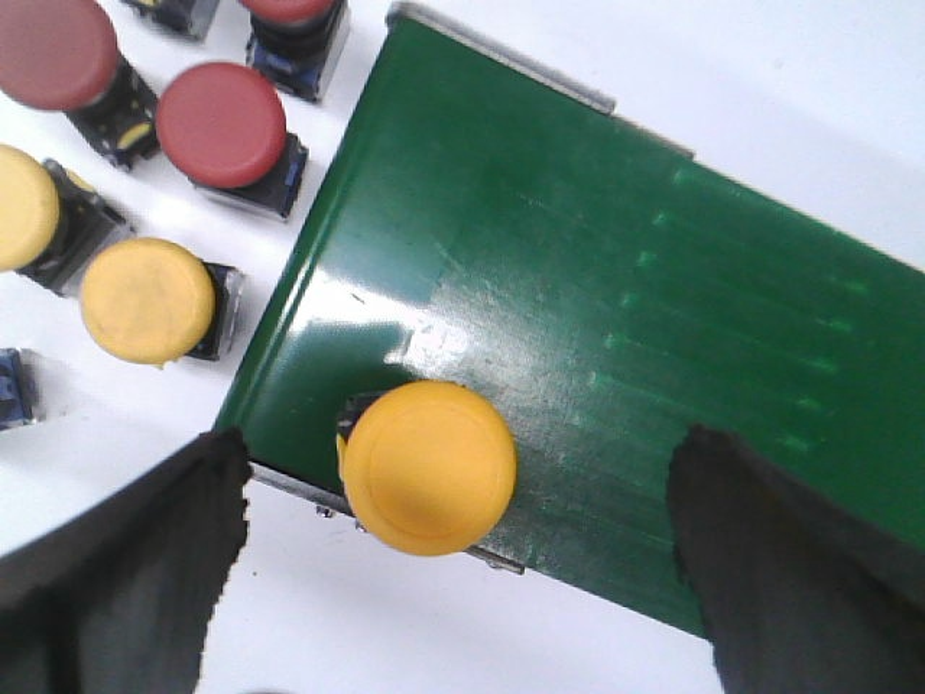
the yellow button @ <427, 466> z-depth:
17.2cm
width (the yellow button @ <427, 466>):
4.5cm
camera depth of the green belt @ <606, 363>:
23.9cm
